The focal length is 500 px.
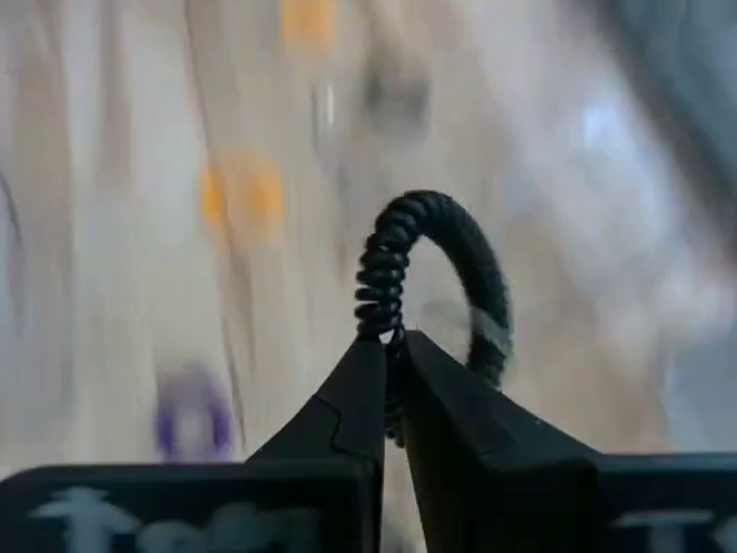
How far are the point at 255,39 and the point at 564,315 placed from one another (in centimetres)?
32.9

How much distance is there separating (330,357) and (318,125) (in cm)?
18.2

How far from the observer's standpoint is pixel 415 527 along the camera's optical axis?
0.894 ft

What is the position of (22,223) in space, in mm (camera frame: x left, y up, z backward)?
(236, 36, -330)

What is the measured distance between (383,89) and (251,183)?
0.444ft

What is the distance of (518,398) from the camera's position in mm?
307

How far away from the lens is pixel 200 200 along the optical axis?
348 mm

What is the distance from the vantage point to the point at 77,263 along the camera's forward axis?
1.055ft

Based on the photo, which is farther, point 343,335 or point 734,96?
point 734,96

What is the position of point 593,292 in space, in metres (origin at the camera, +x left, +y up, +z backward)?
(-0.152, -0.011, -0.341)

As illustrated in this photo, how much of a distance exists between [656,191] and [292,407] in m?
0.310

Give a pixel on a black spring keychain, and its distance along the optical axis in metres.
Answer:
[433,289], 0.333 metres

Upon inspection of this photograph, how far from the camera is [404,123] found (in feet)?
1.277

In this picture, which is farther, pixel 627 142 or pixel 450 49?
pixel 450 49

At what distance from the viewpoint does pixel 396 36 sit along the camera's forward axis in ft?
1.408

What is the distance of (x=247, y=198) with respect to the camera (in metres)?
0.351

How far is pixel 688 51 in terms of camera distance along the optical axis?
0.440 meters

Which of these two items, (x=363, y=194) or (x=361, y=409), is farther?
(x=363, y=194)
